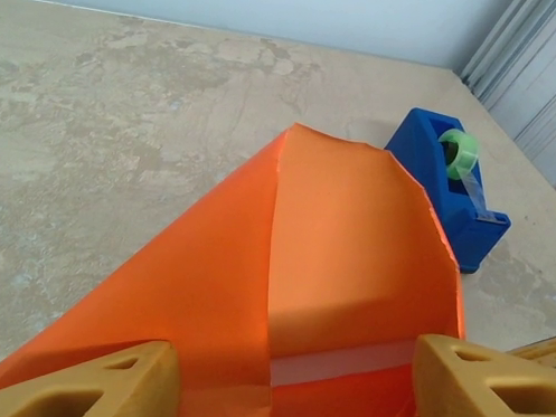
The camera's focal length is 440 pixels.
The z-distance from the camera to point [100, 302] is 0.091 metres.
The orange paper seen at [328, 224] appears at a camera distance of 0.099 metres.
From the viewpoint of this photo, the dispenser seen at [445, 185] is 0.378 metres away.
